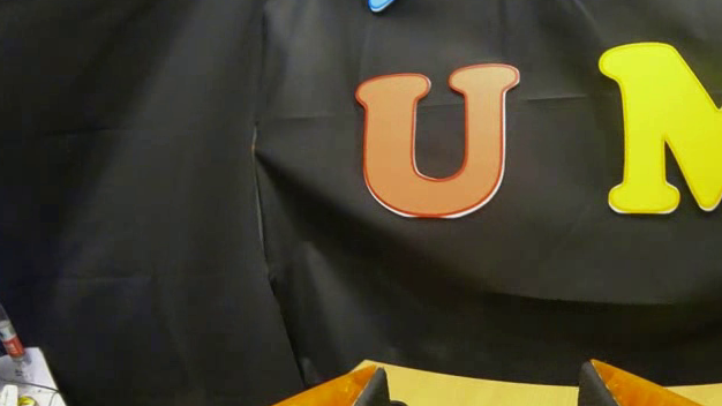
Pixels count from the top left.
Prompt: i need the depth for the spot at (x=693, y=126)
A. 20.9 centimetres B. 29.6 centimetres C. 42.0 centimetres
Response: B

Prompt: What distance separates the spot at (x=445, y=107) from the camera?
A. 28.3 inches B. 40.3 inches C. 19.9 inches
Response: C

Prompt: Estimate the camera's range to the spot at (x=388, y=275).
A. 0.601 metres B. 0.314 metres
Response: A

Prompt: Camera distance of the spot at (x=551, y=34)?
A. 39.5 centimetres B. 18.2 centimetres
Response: A

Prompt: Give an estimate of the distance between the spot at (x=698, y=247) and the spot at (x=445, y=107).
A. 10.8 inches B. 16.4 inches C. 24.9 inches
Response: B

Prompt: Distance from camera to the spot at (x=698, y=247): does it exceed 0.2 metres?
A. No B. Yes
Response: B

